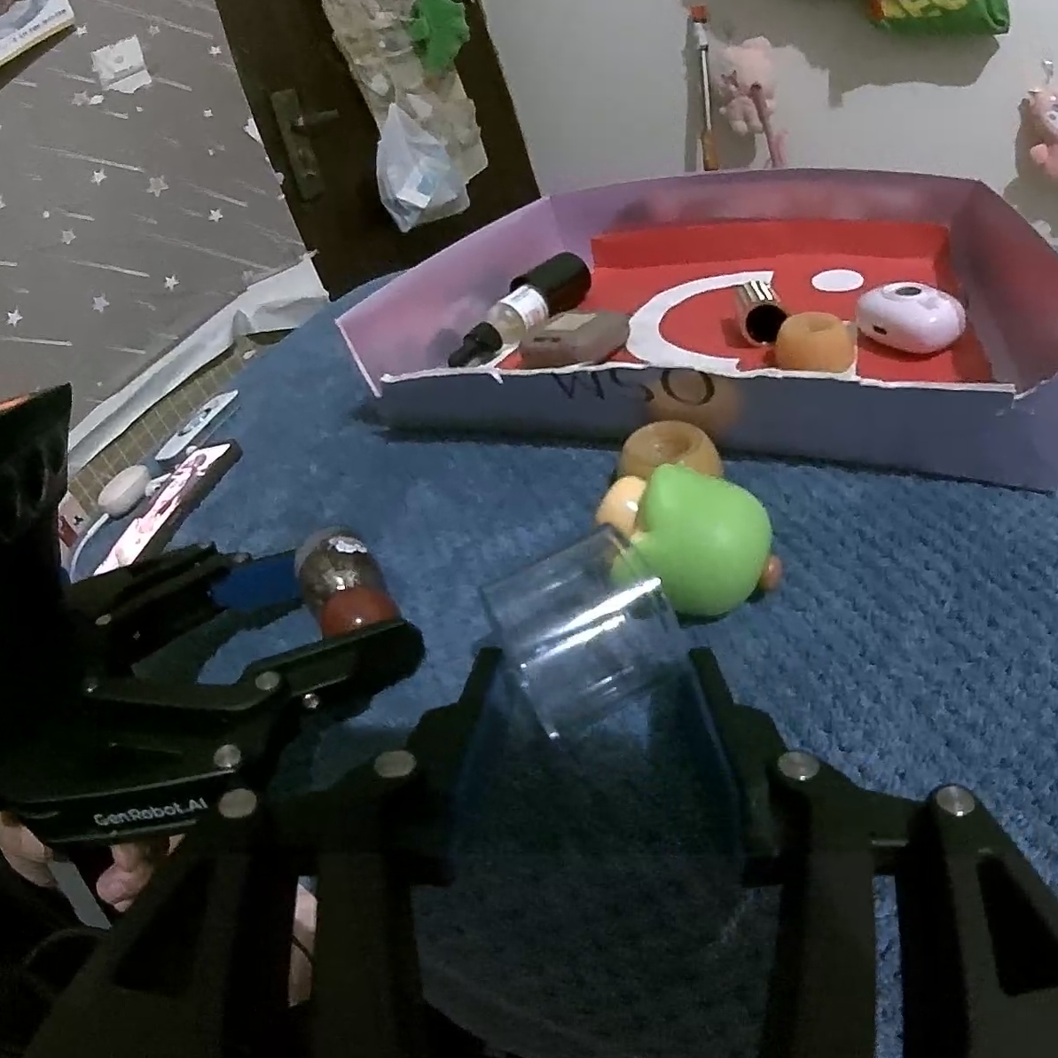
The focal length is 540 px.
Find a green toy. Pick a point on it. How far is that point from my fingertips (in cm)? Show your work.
Where the fingertips would meet: pixel (597, 675), depth ≈ 12.9 cm
Green toy: pixel (702, 532), depth ≈ 13.0 cm
Ahead = object depth − fingertip depth = 13.0 − 12.9 = 0.1 cm
Right of the fingertips ≈ 2.6 cm
Down from the fingertips ≈ -3.5 cm
Distance = √(ahead² + right² + down²) = √(0.1² + 2.6² + (-3.5)²) = 4.4 cm
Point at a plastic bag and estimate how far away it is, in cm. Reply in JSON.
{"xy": [421, 184], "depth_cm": 94.3}
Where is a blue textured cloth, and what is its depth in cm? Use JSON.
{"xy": [583, 936], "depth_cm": 9.2}
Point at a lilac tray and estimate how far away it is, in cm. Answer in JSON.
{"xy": [1013, 433], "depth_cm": 12.9}
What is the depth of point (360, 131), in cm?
86.4
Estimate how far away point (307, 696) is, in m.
0.125
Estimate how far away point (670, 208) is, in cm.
33.2
